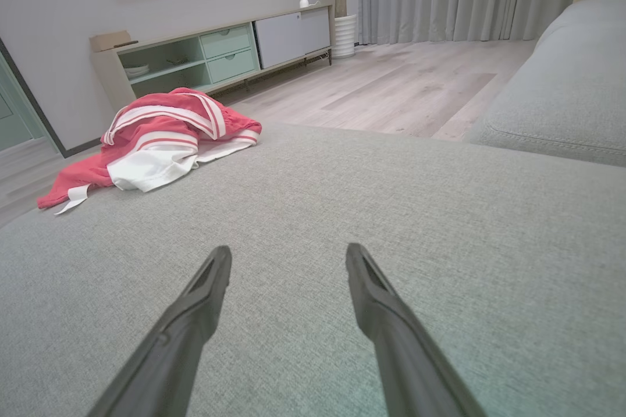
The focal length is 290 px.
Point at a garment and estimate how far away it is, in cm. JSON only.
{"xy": [162, 143], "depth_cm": 34.5}
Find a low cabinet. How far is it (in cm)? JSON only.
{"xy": [214, 50], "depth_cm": 188.5}
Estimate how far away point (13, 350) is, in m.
0.200
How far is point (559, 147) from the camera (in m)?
0.361
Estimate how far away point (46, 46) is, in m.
1.508
